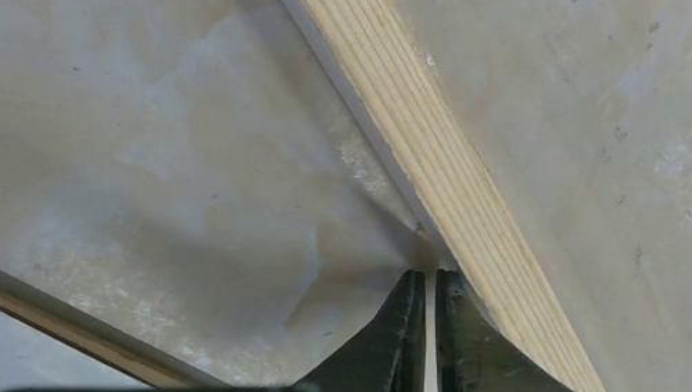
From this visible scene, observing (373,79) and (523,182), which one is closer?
(373,79)

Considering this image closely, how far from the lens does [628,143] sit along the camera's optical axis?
15.3 cm

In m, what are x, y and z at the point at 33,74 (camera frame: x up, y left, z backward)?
(0.023, 0.057, -0.120)

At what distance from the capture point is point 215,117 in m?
0.129

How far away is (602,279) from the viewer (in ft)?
0.539

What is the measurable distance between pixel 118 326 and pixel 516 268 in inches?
3.55

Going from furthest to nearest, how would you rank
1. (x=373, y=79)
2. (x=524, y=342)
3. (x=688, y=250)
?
(x=688, y=250) > (x=524, y=342) > (x=373, y=79)

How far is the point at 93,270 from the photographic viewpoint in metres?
0.132

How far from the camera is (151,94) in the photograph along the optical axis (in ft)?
0.411

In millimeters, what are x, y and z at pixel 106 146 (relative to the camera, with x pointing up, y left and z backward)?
(10, 47, -126)

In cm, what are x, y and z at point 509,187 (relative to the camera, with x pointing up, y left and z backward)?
(0.2, -4.2, -14.9)

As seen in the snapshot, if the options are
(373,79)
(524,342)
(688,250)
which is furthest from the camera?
(688,250)

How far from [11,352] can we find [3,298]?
0.43 inches

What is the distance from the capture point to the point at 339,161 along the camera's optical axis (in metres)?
0.137

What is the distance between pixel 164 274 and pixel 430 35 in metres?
0.079

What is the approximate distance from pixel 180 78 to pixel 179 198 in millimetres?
25

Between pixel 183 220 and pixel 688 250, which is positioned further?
pixel 688 250

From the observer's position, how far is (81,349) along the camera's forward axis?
13.2 cm

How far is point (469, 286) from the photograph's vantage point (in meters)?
0.137

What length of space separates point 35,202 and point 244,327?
0.050 meters

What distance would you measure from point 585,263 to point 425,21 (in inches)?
3.22

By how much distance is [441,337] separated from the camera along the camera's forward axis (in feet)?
0.332
